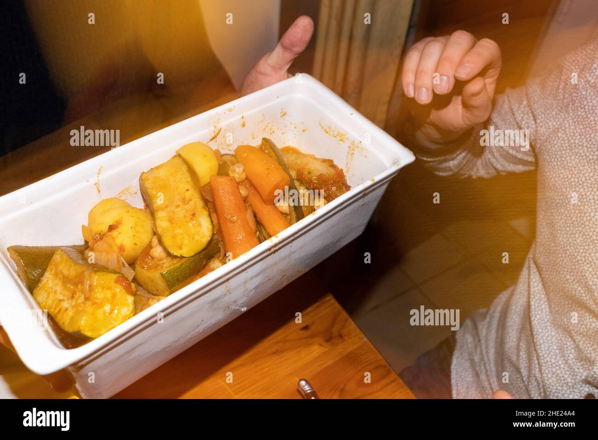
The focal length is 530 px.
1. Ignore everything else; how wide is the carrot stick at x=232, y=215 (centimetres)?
2.5 centimetres
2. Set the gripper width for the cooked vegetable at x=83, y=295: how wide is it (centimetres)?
5.5 centimetres
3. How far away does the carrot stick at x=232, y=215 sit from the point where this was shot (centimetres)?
47.1 centimetres
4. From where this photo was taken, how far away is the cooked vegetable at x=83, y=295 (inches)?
15.7 inches
